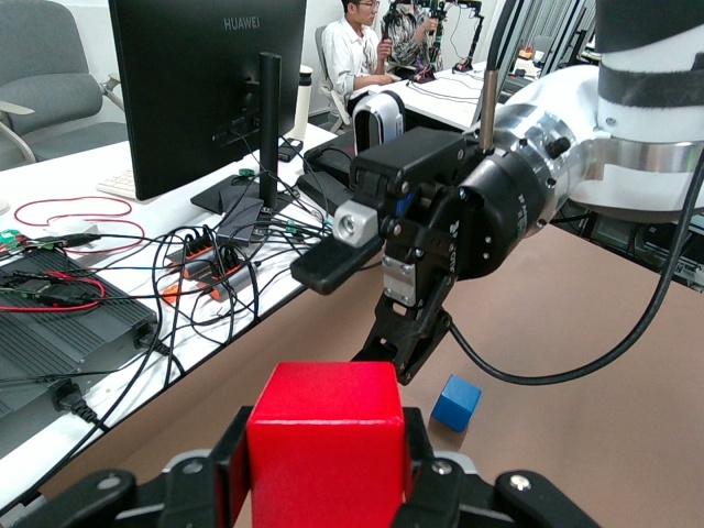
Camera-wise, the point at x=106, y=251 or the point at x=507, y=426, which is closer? The point at x=507, y=426
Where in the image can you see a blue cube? x=457, y=402
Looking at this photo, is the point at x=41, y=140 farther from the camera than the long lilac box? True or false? Not visible
